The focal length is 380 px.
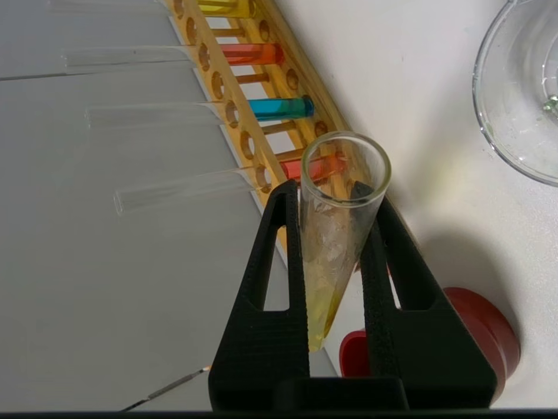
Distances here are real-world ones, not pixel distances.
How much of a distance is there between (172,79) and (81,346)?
350 millimetres

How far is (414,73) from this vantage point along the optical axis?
0.24 meters

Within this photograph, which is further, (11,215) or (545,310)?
(11,215)

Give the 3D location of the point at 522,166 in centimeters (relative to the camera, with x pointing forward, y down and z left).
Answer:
(18.9, -2.2, -12.5)

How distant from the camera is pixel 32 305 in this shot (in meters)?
0.37

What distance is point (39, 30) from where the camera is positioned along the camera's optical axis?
48.1cm

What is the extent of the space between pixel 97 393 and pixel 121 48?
1.379 ft

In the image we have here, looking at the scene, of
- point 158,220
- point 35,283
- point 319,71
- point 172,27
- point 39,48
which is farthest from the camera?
point 172,27

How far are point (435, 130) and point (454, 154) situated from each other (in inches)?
0.80

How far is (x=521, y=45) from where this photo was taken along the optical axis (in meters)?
0.18

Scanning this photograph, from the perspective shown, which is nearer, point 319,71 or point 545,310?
point 545,310

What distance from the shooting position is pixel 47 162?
0.42m

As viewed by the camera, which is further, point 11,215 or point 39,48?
point 39,48

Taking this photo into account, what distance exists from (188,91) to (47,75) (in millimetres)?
166

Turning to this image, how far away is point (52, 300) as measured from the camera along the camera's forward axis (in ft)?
1.22

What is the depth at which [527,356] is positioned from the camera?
9.15 inches

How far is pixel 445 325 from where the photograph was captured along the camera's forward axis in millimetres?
75

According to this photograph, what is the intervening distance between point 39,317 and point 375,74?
0.37 meters

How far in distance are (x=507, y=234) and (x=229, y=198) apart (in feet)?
1.09

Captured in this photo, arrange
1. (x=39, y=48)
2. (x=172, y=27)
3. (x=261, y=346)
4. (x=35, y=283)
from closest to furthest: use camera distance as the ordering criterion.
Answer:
(x=261, y=346)
(x=35, y=283)
(x=39, y=48)
(x=172, y=27)

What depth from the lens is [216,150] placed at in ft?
1.67

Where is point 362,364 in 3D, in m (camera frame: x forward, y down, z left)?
(0.254, 0.104, -0.057)

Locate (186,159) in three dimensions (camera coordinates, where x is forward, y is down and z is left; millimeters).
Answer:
(486, -63, 116)
